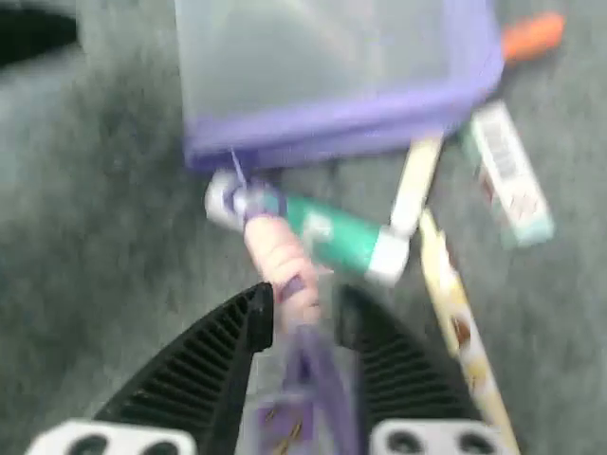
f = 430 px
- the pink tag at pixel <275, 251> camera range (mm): 139
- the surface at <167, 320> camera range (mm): 178
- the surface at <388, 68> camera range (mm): 203
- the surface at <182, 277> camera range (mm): 181
